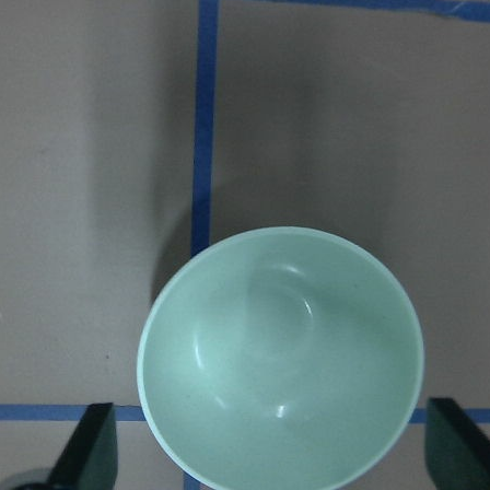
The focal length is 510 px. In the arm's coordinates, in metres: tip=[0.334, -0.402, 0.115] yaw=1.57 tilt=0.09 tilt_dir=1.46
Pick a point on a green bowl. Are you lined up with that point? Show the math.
Green bowl: at (280, 353)
Where the gripper would land: (233, 307)
Error right in the image ≈ 0.026 m
Error up in the image ≈ -0.028 m
Image right, in the arm's axes = (cos(yaw), sin(yaw)) = (cos(1.57), sin(1.57)) = (0.001, 1.000)
Image up, in the arm's axes = (-sin(yaw), cos(yaw)) = (-1.000, 0.001)
Move = error right × image right + error up × image up = 0.026 × (0.001, 1.000) + (-0.028) × (-1.000, 0.001) = (0.028, 0.026) m
Target = tip + move = (0.334, -0.402) + (0.028, 0.026) = (0.362, -0.376) m
Distance to move = √(0.028² + 0.026²) = 0.038 m
Lined up (within 0.02 m)? 0.038 ≥ 0.02, so no
